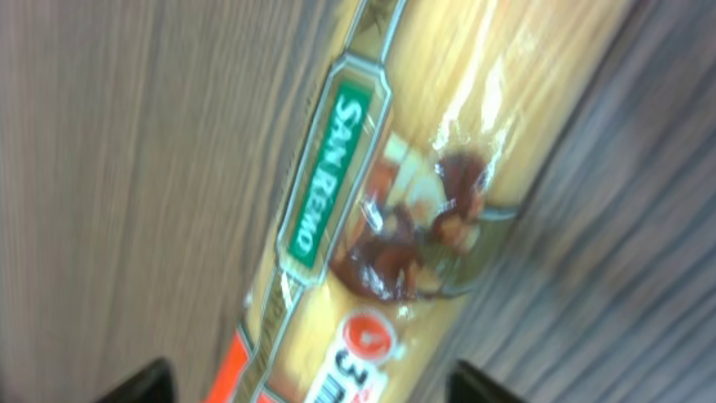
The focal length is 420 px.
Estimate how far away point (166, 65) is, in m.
0.209
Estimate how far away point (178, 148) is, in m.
0.220
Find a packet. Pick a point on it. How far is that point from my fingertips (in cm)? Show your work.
Where the fingertips would meet: pixel (308, 382), depth ≈ 9.5 cm
Packet: pixel (457, 77), depth ≈ 11.4 cm
Ahead = object depth - fingertip depth = 11.4 - 9.5 = 1.9 cm
Right of the fingertips ≈ 4.1 cm
Down from the fingertips ≈ -7.6 cm
Distance = √(ahead² + right² + down²) = √(1.9² + 4.1² + (-7.6)²) = 8.8 cm
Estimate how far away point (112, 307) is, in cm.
29.0
